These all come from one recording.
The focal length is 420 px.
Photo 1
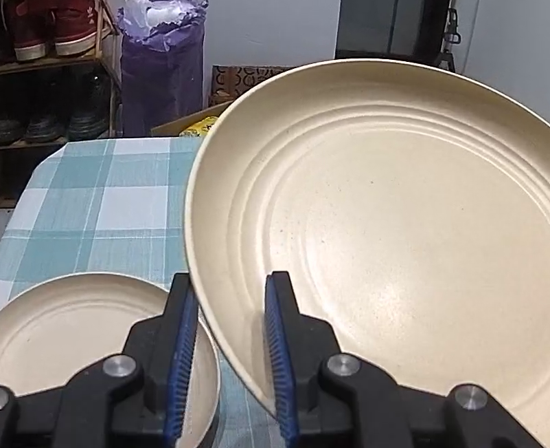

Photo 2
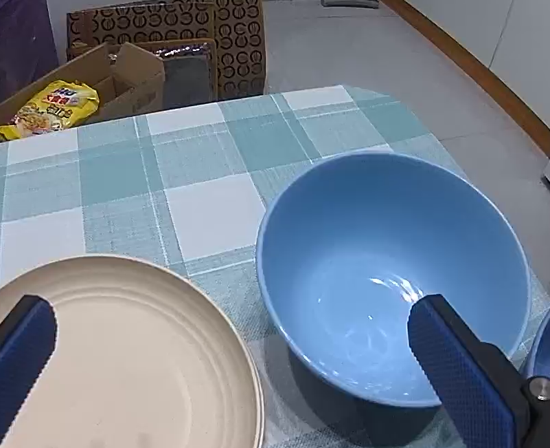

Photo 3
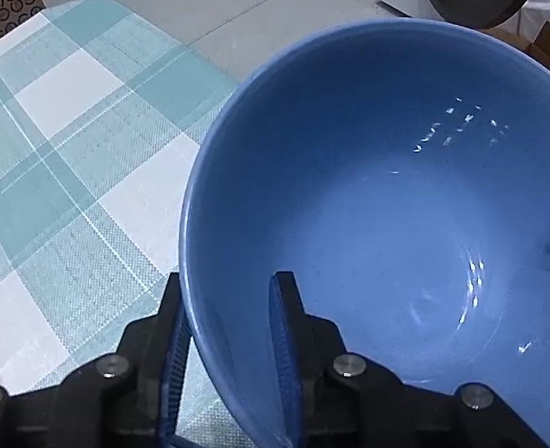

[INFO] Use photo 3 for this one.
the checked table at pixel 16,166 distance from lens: 10.8 inches
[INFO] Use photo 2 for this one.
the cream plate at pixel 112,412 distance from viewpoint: 8.9 inches
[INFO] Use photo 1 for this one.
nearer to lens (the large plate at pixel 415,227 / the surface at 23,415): the surface at 23,415
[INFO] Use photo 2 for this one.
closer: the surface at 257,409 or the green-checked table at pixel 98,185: the surface at 257,409
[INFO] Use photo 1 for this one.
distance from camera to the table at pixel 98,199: 17.7 inches
